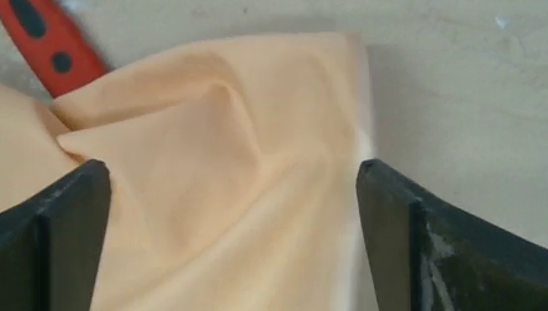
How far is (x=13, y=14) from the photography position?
1.014 feet

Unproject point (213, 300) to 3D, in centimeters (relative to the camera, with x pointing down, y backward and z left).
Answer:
(7.5, -28.8, 3.2)

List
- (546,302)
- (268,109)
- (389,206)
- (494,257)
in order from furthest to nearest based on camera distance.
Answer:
(268,109)
(389,206)
(494,257)
(546,302)

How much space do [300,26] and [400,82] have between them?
2.57 inches

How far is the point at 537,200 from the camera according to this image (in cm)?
29.8

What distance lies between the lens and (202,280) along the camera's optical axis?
0.286 metres

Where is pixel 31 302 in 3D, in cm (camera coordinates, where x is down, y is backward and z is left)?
(2.6, -9.4, 4.2)

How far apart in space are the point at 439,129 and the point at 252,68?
109 mm

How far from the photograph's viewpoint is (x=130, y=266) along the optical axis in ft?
0.964

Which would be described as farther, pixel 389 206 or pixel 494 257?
pixel 389 206

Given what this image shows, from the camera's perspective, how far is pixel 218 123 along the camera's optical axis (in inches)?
11.64

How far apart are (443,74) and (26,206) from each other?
0.255 meters

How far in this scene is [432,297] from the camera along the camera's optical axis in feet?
0.326

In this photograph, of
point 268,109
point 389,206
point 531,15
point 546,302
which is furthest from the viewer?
point 531,15

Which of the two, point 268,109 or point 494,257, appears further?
point 268,109

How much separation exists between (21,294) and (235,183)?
20.8 centimetres

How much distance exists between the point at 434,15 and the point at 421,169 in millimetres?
89

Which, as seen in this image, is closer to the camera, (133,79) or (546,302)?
(546,302)

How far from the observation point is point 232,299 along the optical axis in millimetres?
289

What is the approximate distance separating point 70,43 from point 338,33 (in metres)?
0.153

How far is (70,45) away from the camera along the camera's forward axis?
305 millimetres

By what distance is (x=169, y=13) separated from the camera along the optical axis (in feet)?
1.050

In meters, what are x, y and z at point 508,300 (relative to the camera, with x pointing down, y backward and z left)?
(0.018, -0.072, -0.029)
